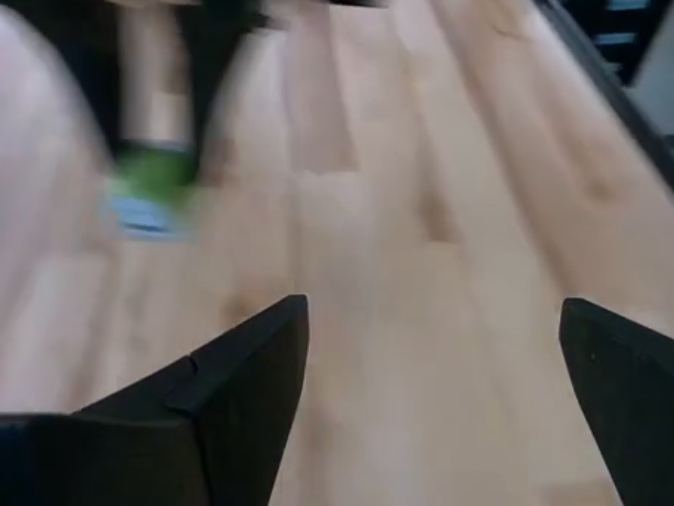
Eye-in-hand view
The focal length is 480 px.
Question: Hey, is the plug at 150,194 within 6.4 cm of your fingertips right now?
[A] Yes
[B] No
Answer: B

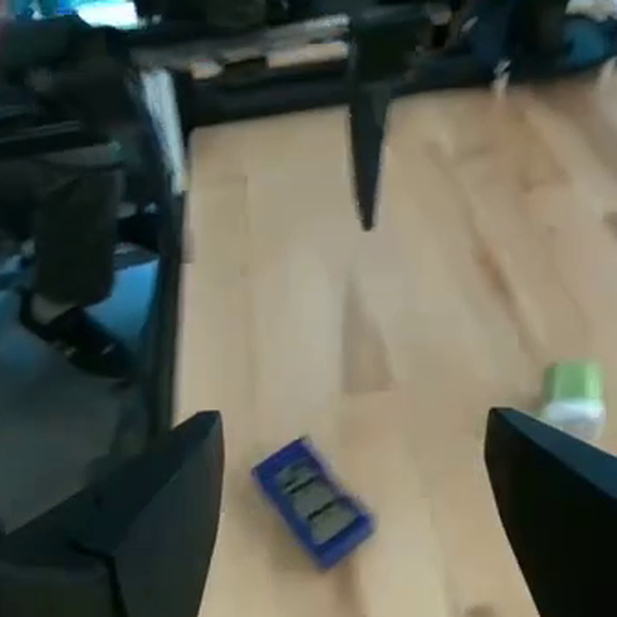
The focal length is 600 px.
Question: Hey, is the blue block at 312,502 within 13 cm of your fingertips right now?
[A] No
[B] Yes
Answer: A

